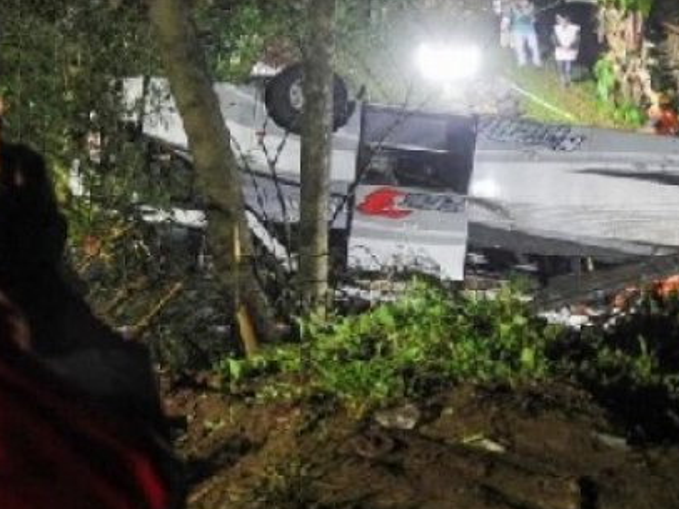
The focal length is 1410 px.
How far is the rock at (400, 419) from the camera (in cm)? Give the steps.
Opposite edges: (373, 417), (421, 417)
Physical size ≈ 19.8 cm
Apparent size = 421 − 373 = 48 px
Distance = focal length × physical size / apparent size = 1410 × 19.8 / 48 = 581.6 cm
